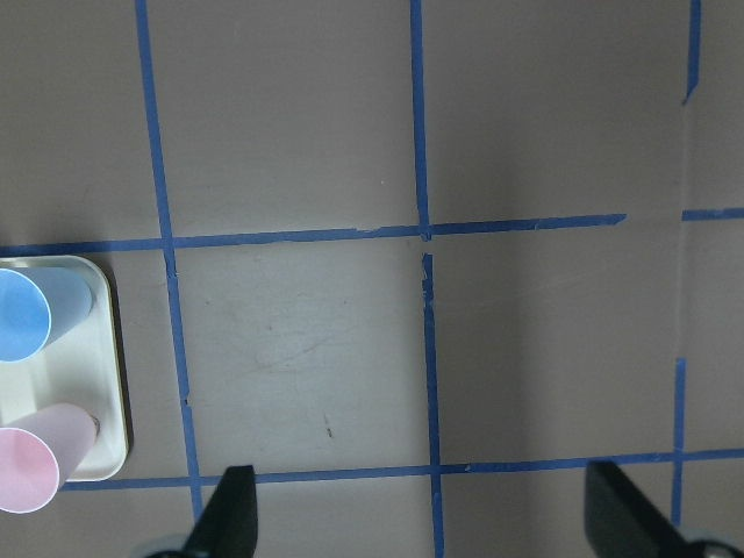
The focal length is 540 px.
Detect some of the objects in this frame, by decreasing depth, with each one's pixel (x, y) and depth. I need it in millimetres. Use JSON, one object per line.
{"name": "white tray", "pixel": [80, 367], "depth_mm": 519}
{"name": "light blue cup", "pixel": [38, 306], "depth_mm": 499}
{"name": "pink cup", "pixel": [38, 451], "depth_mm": 481}

